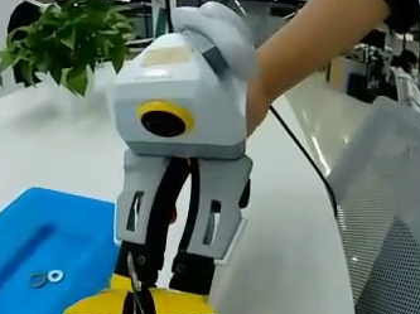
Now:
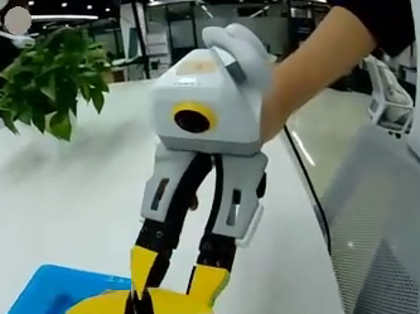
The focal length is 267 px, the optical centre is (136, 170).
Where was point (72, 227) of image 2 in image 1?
[72, 169]
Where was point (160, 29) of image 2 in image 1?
hidden
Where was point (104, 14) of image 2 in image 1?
out of view
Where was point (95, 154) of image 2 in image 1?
[107, 113]
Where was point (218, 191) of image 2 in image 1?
moved
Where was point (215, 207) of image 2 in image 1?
moved
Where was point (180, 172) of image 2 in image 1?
moved
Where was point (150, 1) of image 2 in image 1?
out of view
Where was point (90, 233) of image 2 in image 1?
[88, 175]
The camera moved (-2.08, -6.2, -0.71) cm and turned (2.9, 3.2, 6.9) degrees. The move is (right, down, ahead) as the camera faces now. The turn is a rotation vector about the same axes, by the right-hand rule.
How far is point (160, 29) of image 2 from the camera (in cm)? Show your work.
Match in image 1: hidden, so can't triangulate
Depth ≈ 536.4 cm
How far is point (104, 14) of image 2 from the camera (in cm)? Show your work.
Match in image 1: out of view, so can't triangulate
Depth ≈ 483.6 cm
